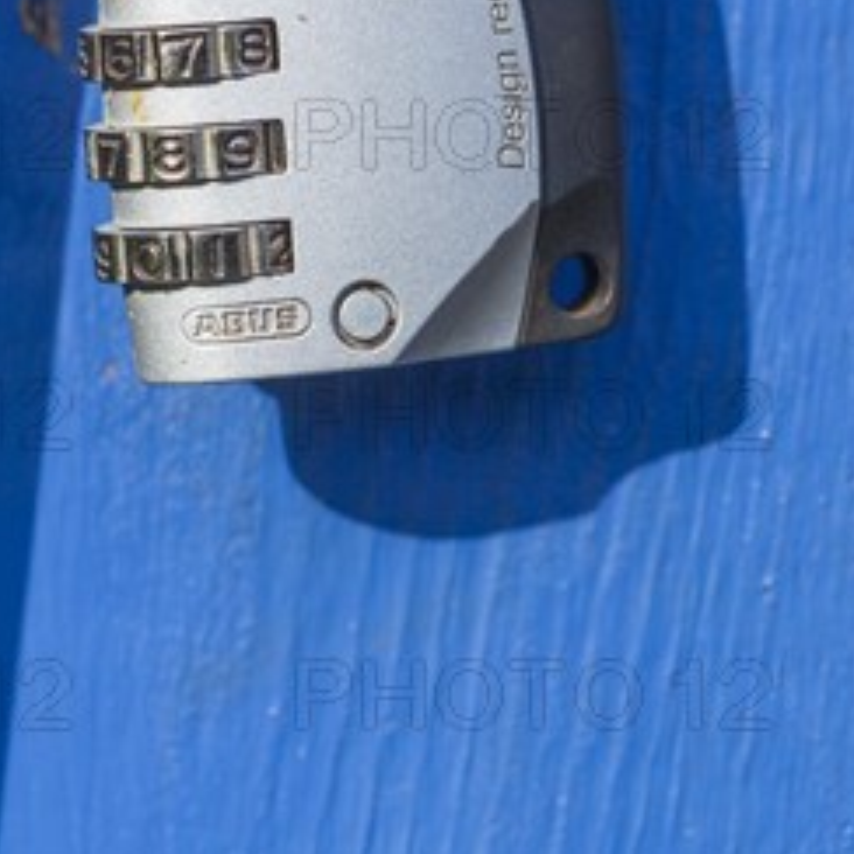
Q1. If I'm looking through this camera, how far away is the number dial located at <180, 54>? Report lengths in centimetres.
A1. 34.7 centimetres or so.

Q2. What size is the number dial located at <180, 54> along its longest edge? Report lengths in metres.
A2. Estimated 0.018 metres.

